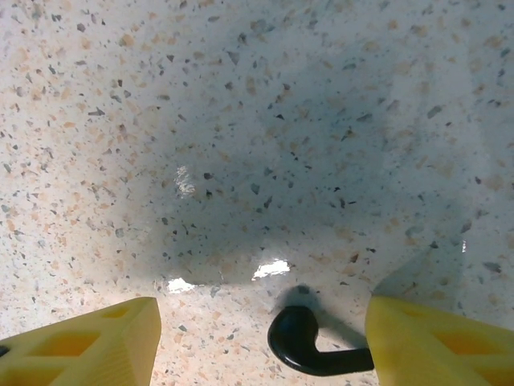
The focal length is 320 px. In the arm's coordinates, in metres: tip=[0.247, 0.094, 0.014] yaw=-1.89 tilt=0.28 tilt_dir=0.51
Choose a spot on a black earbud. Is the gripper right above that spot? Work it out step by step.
Black earbud: at (293, 330)
Where the gripper would land: (266, 301)
Offset right in the picture ≈ 0.009 m
Offset up in the picture ≈ -0.005 m
Picture right, in the arm's axes = (cos(yaw), sin(yaw)) = (cos(-1.89), sin(-1.89)) = (-0.314, -0.949)
Picture up, in the arm's axes = (-sin(yaw), cos(yaw)) = (0.949, -0.314)
Move = offset right * picture right + offset up * picture up = 0.009 * (-0.314, -0.949) + (-0.005) * (0.949, -0.314) = (-0.008, -0.007) m
New position = tip + move = (0.247, 0.094) + (-0.008, -0.007) = (0.239, 0.087) m
Distance to move = sqrt((-0.008)^2 + (-0.007)^2) = 0.011 m
Lined up (within 0.02 m)? 0.011 < 0.02, so yes
